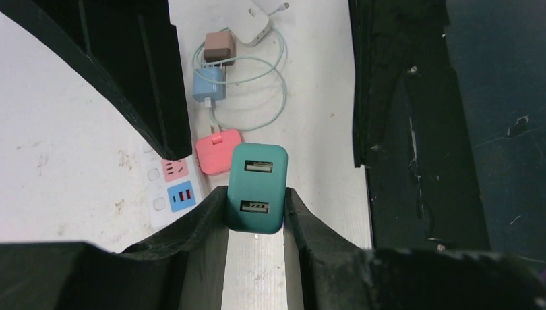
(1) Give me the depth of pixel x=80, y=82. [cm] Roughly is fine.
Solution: ~48 cm
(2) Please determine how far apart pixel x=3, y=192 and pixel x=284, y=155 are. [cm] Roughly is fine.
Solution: ~54 cm
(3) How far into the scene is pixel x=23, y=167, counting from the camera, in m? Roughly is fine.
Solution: ~0.45 m
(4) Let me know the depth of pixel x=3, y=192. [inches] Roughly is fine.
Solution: ~18 in
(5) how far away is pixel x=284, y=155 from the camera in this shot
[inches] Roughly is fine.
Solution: ~5 in
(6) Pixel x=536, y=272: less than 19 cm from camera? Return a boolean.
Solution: False
